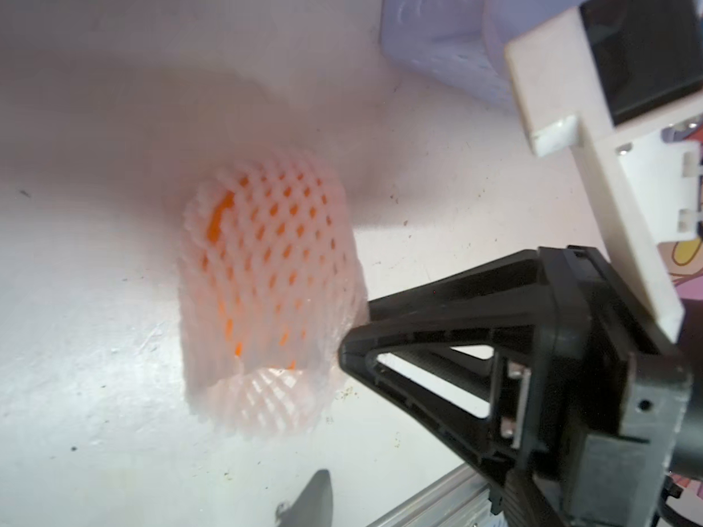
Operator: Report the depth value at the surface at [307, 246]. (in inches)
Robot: approx. 5.4 inches
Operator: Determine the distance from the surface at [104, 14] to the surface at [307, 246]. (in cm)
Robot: approx. 10.2 centimetres
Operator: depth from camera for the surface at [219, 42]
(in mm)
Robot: approx. 171 millimetres
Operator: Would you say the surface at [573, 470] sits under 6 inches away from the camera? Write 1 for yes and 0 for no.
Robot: 1
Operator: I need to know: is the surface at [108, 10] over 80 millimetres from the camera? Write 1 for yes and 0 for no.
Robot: 1
